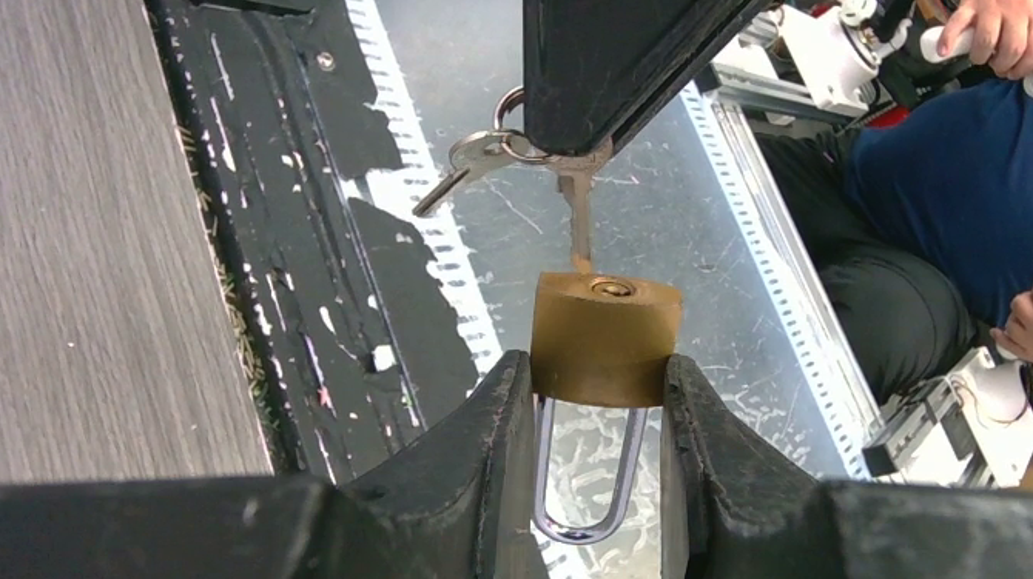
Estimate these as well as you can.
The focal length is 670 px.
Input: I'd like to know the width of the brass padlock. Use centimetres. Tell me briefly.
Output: I'd say 2.9 cm.
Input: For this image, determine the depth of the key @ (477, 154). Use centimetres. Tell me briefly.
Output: That's 13.7 cm.
